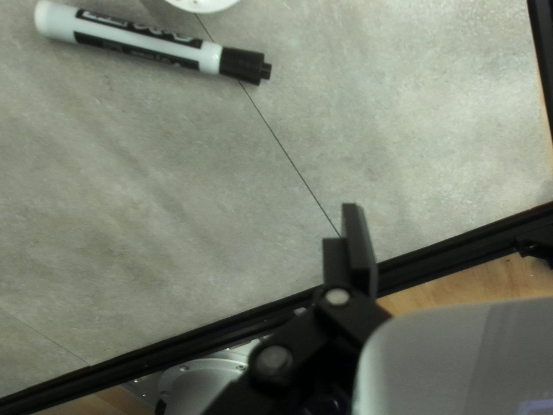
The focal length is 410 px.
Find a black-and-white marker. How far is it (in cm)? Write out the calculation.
Location: (148, 39)
Opposite edges: (148, 59), (155, 29)
Size in pixels = sqrt((155 - 148)^2 + (59 - 29)^2) = 31 px
Actual size: about 1.6 cm
Distance from the camera = focal length * actual size / size in pixels = 410 * 1.6 / 31 = 21.2 cm
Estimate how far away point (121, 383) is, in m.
0.413
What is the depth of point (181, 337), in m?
0.392
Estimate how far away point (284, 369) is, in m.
0.093
